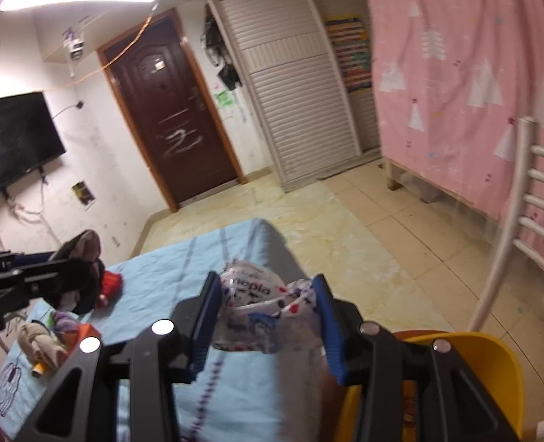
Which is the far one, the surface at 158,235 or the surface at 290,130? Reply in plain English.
The surface at 158,235, by depth.
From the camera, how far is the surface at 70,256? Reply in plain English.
It's about 11 centimetres away.
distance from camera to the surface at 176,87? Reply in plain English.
Estimated at 213 centimetres.
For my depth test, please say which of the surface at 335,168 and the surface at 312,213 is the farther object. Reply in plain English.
That's the surface at 335,168.
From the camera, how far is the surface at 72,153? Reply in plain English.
It's roughly 151 centimetres from the lens.
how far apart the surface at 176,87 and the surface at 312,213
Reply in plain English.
Around 182 centimetres.
